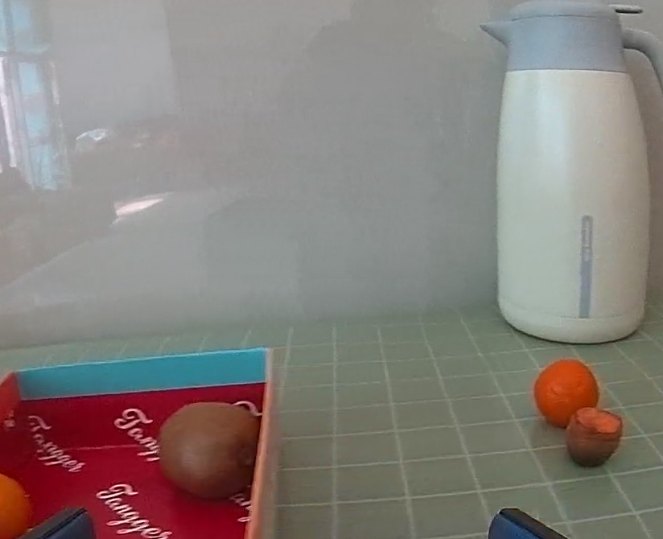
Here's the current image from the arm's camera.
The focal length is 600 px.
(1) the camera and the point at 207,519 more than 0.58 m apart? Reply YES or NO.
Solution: NO
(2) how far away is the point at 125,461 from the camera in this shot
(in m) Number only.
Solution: 0.323
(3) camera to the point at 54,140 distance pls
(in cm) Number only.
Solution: 53.6
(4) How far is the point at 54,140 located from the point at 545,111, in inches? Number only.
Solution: 17.3
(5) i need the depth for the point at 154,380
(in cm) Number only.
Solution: 33.4
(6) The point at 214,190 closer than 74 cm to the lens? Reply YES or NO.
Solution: YES
